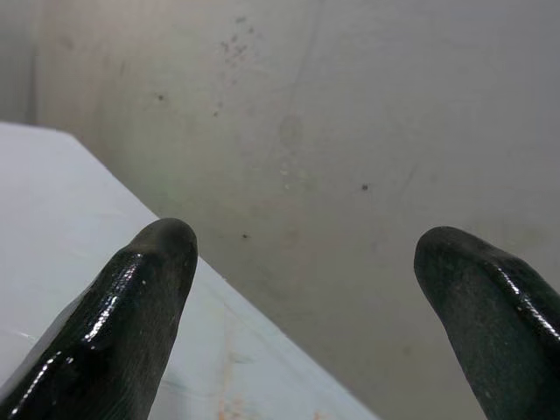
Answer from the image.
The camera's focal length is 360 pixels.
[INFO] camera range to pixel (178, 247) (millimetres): 87
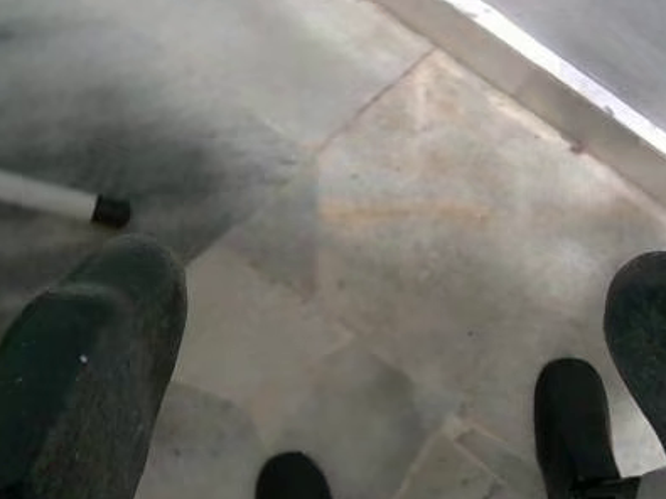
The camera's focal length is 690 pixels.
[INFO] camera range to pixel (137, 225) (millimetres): 673
